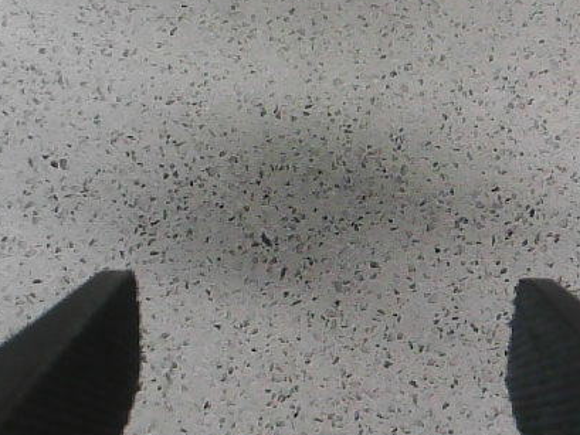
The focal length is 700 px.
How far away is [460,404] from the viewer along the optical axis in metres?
0.239

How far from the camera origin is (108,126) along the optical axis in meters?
0.272

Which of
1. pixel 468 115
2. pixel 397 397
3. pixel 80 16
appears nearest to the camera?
pixel 397 397

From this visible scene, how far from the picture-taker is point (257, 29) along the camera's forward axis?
10.95 inches

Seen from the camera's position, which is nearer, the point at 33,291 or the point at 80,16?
the point at 33,291

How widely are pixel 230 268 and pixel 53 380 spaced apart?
0.551 feet

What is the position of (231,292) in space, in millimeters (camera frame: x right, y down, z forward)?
(-21, 26, 253)

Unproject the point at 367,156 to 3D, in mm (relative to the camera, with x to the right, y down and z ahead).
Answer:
(30, -23, 262)

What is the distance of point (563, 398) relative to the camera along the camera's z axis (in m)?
0.097

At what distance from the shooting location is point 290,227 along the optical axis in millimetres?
257

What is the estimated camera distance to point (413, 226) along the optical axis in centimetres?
25.4

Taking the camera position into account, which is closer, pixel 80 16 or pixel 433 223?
pixel 433 223

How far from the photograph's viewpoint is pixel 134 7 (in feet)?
0.930

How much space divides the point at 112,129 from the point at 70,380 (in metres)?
0.191

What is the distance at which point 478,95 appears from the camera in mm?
265

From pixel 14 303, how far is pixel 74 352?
0.178 m

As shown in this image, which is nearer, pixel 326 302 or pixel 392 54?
pixel 326 302

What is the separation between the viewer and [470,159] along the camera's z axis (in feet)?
0.851

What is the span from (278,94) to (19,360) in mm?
197

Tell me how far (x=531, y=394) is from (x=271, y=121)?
177mm

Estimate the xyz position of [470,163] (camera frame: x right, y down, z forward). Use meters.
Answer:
(0.068, -0.020, 0.259)

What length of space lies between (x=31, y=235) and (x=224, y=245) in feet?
0.231

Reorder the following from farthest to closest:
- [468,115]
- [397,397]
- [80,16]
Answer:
[80,16] → [468,115] → [397,397]
